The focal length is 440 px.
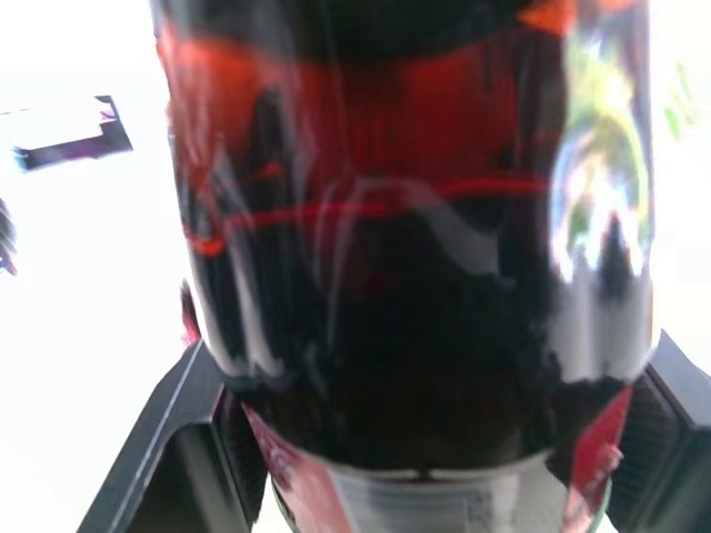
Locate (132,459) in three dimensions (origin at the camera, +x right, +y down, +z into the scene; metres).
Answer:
(-0.029, 0.025, 0.056)

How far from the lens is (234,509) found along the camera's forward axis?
0.212ft

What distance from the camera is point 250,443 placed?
2.59 inches

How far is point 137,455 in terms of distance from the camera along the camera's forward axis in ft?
0.185

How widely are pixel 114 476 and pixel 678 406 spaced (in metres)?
0.075

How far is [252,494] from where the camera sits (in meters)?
0.067

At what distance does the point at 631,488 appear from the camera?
0.206ft

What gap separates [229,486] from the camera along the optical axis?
6.4 centimetres

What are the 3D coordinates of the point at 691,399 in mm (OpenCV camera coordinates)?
(46, 18, 58)

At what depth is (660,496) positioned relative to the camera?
0.196 feet

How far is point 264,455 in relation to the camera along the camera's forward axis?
0.064 m

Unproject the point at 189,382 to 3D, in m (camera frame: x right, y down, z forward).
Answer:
(-0.024, 0.017, 0.063)

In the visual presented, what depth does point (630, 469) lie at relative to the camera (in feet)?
0.207
